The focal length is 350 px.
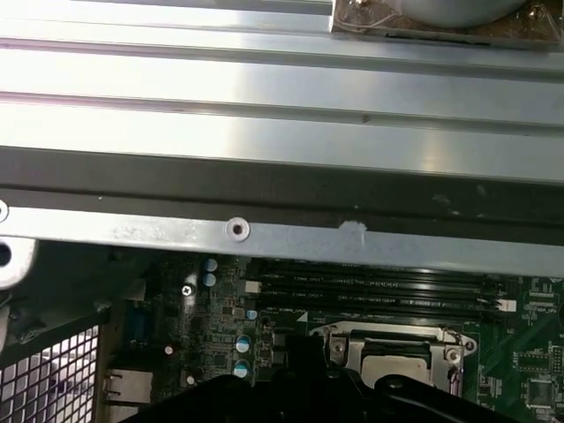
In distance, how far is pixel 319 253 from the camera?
0.070 meters

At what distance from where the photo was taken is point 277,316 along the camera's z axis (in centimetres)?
21.5

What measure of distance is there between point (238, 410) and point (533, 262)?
0.079 metres

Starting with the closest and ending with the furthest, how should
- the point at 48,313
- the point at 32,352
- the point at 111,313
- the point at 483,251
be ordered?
the point at 483,251 → the point at 48,313 → the point at 32,352 → the point at 111,313

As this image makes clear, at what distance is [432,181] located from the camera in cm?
6.9

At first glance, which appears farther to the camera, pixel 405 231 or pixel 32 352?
pixel 32 352

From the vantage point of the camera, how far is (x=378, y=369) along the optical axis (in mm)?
205

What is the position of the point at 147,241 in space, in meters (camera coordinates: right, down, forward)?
(-0.027, 0.006, 0.070)

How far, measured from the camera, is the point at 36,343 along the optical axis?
0.132 metres

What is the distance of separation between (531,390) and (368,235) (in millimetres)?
222

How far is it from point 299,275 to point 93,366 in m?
0.121

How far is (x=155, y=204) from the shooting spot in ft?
0.231

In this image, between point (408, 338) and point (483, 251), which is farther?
point (408, 338)

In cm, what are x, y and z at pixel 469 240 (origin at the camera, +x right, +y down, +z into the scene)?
(3.7, 0.6, 7.0)

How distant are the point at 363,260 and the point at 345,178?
0.017m

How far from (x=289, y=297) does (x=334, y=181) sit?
157mm

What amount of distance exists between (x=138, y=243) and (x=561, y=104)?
0.299 m

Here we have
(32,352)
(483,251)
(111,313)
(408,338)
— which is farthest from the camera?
(408,338)

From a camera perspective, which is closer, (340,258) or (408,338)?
(340,258)

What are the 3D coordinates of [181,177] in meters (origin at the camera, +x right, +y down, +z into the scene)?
(-0.020, -0.007, 0.070)

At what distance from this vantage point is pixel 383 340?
208 millimetres

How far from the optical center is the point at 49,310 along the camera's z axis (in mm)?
110

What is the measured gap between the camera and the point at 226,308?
8.46 inches
